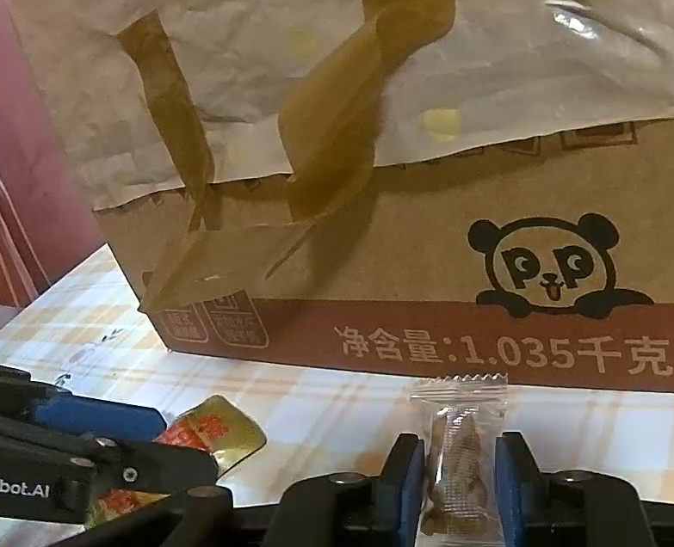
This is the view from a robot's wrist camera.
(1) Tell me the distance between the camera and the spot at pixel (336, 384). Answer in a sentence.
Solution: The camera sees the spot at pixel (336, 384) at a depth of 26.0 centimeters.
(2) Tell me the distance between the camera and the spot at pixel (96, 111). Answer in a sentence.
Solution: The camera sees the spot at pixel (96, 111) at a depth of 26.6 centimeters.
(3) Tell me the distance between the camera and the spot at pixel (538, 114). Answer in a sentence.
Solution: The camera sees the spot at pixel (538, 114) at a depth of 15.1 centimeters.
(4) Tell me the distance between the camera and the spot at pixel (81, 321). Answer in a sentence.
Solution: The camera sees the spot at pixel (81, 321) at a depth of 46.8 centimeters.
(5) Tell me the distance between the camera and the spot at pixel (361, 294). Answer in a sentence.
Solution: The camera sees the spot at pixel (361, 294) at a depth of 23.1 centimeters.
(6) Tell me the distance between the camera and the spot at pixel (350, 261). Answer in a sentence.
Solution: The camera sees the spot at pixel (350, 261) at a depth of 22.4 centimeters.
(7) How far does the spot at pixel (96, 111) sit from the spot at pixel (665, 46)? Answer in a sentence.
Solution: Going straight from the spot at pixel (665, 46) to the spot at pixel (96, 111) covers 23.0 centimeters.
